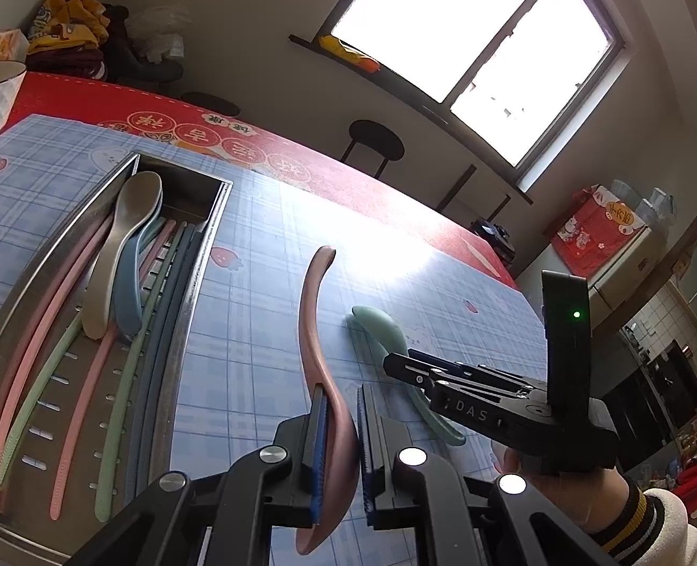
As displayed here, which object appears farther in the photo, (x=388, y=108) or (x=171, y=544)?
(x=388, y=108)

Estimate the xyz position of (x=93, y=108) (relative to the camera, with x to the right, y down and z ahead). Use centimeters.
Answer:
(-34.5, -25.0, 30.1)

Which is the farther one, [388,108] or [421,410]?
[388,108]

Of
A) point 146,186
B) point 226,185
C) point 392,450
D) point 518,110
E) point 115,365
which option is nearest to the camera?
point 392,450

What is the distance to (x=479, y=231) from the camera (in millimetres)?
1426

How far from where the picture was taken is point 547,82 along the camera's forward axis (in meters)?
1.347

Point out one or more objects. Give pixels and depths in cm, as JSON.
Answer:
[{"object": "pink spoon", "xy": [309, 326], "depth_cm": 13.7}, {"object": "steel utensil tray", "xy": [208, 231], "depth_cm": 19.8}, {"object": "stool", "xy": [376, 140], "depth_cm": 123.0}, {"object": "red tablecloth", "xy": [295, 160], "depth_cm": 49.6}]

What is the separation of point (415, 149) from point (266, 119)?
2.160 feet

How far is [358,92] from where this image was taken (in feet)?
3.760

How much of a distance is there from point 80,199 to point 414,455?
291mm

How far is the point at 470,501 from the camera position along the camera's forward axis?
6.1 centimetres

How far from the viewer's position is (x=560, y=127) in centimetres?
150.5

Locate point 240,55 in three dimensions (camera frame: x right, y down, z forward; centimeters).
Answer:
(-37.9, -83.4, 93.5)

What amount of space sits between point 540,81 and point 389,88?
3.219 ft

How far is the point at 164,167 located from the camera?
0.231 metres

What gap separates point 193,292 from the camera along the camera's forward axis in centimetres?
15.7

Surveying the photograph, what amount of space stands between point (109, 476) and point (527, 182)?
2074 millimetres

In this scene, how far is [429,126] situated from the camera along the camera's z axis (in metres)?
1.309
